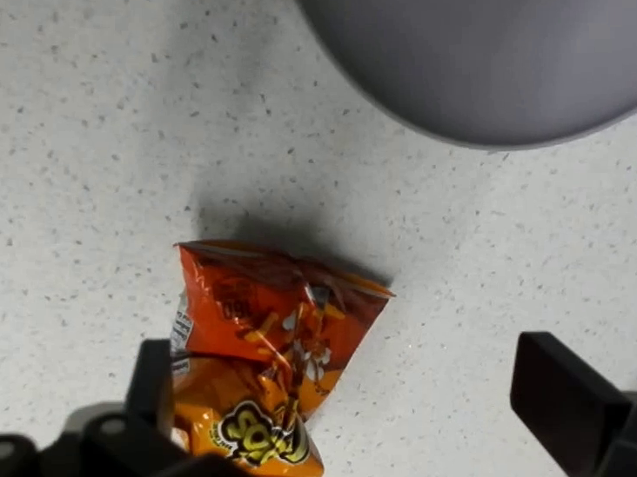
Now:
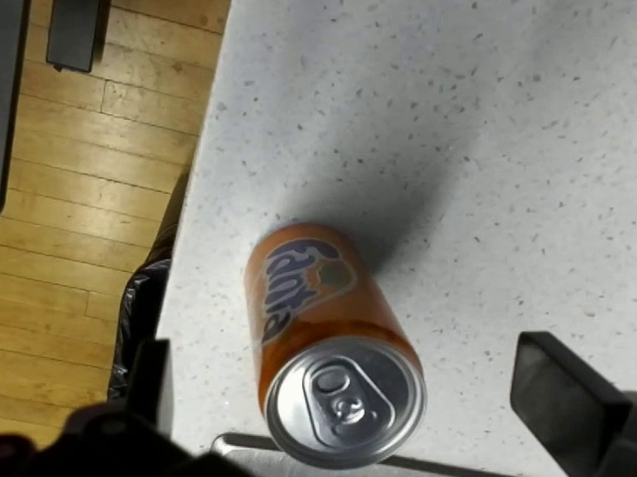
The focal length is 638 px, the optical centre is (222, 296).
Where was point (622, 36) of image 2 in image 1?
out of view
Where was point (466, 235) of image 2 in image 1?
out of view
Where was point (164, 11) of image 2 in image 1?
out of view
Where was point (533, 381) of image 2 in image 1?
on the gripper
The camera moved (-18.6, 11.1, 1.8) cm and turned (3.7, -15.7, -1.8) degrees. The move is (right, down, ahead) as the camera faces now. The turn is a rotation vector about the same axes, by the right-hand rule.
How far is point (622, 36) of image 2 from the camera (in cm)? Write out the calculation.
Same point in image 1: out of view, so can't triangulate
Depth ≈ 25.5 cm
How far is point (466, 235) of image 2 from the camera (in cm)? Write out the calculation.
Same point in image 1: out of view, so can't triangulate
Depth ≈ 29.2 cm
